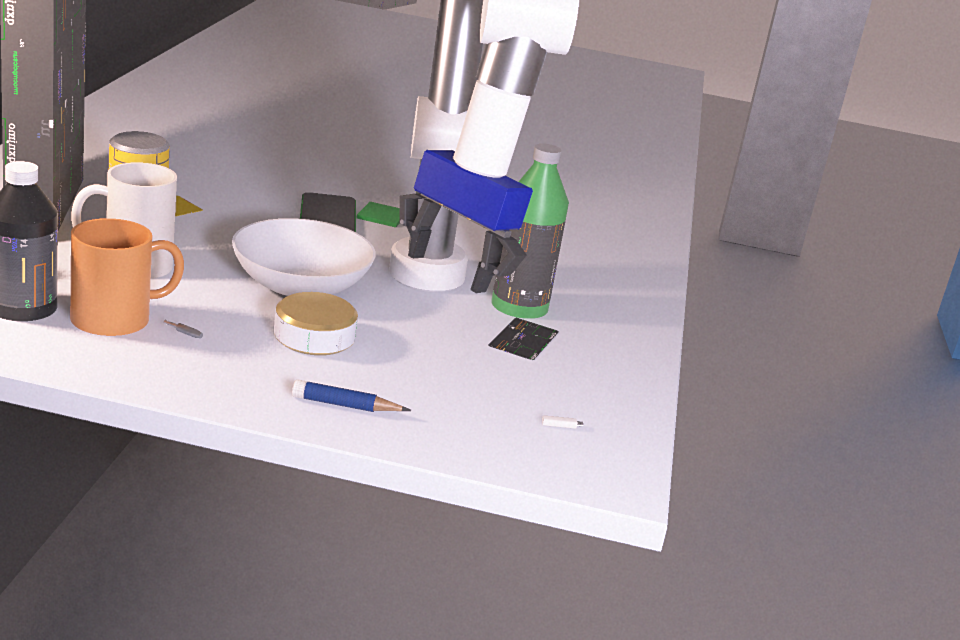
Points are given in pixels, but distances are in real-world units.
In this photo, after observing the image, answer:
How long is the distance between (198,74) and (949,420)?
207.2 centimetres

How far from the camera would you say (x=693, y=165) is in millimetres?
2071

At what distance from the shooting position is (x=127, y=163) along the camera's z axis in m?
1.419

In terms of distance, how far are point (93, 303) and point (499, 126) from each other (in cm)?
45.4

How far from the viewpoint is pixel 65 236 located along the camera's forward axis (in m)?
1.482

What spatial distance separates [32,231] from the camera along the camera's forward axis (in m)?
1.251

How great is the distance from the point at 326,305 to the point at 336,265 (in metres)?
0.158

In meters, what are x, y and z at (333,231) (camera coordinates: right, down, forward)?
(-0.172, -0.104, 1.509)

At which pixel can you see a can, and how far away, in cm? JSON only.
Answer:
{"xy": [315, 323], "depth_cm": 130.3}

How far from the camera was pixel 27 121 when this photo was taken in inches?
54.95

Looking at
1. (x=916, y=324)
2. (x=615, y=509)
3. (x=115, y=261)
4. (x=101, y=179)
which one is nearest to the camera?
(x=615, y=509)

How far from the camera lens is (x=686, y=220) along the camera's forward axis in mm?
1837

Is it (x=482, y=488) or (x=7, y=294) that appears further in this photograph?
(x=7, y=294)

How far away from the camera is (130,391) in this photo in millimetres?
1201

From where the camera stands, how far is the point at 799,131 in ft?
12.809

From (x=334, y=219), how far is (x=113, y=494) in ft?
3.430

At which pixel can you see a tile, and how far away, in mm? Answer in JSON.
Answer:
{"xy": [380, 214], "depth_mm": 1670}

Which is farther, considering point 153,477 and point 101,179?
point 153,477

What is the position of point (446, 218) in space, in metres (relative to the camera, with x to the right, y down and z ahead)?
(-0.038, -0.116, 1.473)
